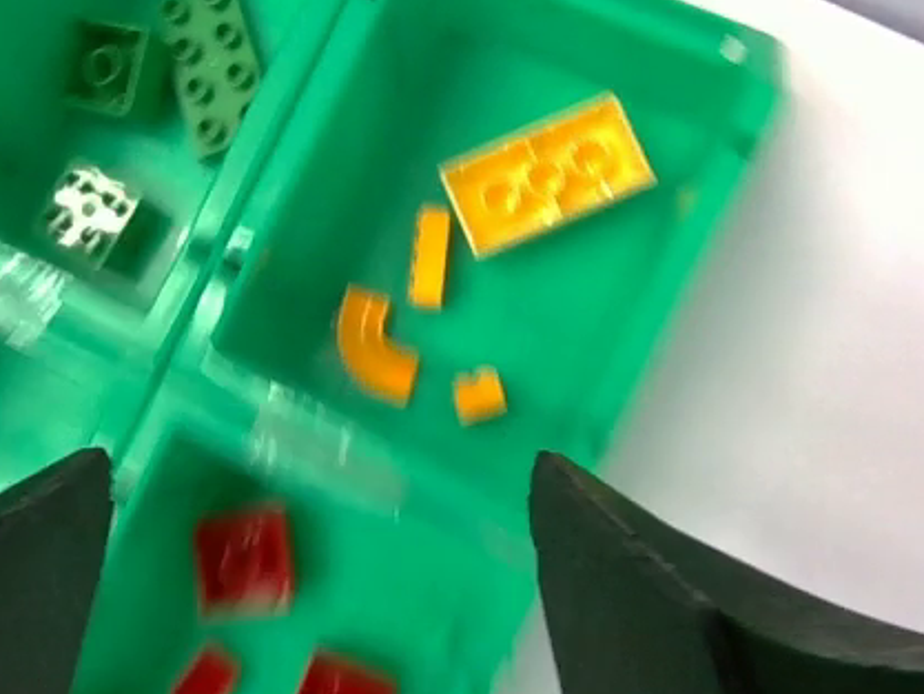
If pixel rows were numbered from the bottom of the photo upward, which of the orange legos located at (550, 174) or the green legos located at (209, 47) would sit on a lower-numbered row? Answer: the orange legos
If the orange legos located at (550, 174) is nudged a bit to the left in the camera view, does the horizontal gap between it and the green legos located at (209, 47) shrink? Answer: yes
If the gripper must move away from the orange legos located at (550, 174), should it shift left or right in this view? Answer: left
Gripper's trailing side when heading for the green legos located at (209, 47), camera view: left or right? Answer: right
